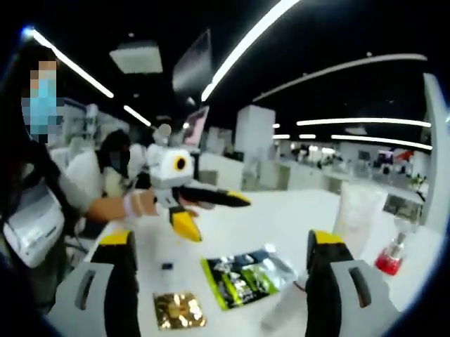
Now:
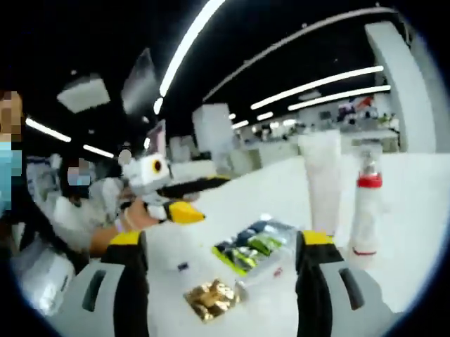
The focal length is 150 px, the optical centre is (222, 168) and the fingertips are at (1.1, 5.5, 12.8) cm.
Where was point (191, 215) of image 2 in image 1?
[190, 232]
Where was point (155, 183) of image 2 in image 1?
[173, 181]
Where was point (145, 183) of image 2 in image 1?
[162, 178]
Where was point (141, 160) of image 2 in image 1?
[167, 152]
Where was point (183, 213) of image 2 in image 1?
[183, 226]
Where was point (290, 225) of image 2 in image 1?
[291, 267]
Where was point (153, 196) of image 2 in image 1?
[166, 193]
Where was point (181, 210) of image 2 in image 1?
[183, 222]
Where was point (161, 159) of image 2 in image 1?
[187, 157]
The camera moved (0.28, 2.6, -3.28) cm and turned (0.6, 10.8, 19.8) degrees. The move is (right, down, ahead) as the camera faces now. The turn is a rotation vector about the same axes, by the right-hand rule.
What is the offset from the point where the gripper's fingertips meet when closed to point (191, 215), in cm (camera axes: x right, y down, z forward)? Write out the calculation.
In image 1: (190, 232)
Lens distortion: too large to triangulate
Depth by eye ≈ 17.8 cm
Right of the camera ≈ -3.9 cm
Down from the camera ≈ 6.0 cm
From the fingertips = (right, down, depth) − fingertips = (-3.9, 6.0, 17.8) − (1.1, 5.5, 12.8) = (-5.0, 0.5, 5.0) cm
Between the fingers? no
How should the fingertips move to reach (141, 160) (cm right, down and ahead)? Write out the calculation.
In image 1: (167, 152)
Lens distortion: too large to triangulate
Depth by eye ≈ 24.2 cm
Right of the camera ≈ -14.7 cm
Down from the camera ≈ -1.4 cm
From the fingertips = (right, down, depth) − fingertips = (-14.7, -1.4, 24.2) − (1.1, 5.5, 12.8) = (-15.8, -6.9, 11.4) cm
Between the fingers? no
